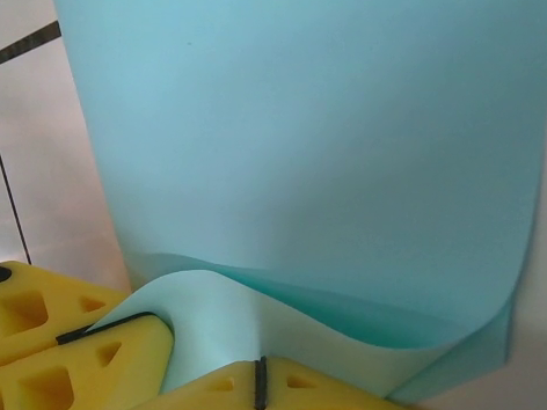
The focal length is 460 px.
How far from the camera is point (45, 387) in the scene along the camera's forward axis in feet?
0.30

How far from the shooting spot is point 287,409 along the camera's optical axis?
6.9 centimetres

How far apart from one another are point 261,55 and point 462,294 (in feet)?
0.15

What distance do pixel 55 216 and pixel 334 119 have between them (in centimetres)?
11.9

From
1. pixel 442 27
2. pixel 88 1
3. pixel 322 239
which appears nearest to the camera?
pixel 442 27

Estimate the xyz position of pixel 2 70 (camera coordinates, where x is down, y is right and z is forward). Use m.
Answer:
(-0.045, -0.090, 0.148)

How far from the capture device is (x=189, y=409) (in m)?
0.07

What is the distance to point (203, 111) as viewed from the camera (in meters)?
0.09

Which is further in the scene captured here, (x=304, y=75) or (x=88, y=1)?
(x=88, y=1)

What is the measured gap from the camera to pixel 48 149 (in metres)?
0.14

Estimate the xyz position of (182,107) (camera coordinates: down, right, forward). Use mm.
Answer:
(-19, -18, 90)

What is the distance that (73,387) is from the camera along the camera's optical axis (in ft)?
0.29

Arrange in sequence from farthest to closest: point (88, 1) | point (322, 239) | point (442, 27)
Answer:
point (88, 1)
point (322, 239)
point (442, 27)

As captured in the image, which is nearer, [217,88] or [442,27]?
[442,27]

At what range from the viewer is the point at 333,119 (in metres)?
0.07

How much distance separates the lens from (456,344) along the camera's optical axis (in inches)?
2.52

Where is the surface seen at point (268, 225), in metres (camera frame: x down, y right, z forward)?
(0.004, -0.001, 0.083)

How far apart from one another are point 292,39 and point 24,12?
96mm

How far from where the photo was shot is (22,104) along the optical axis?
0.472ft

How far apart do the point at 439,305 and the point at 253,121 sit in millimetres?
41

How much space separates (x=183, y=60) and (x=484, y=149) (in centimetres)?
5.6

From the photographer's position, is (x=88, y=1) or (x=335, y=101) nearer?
(x=335, y=101)
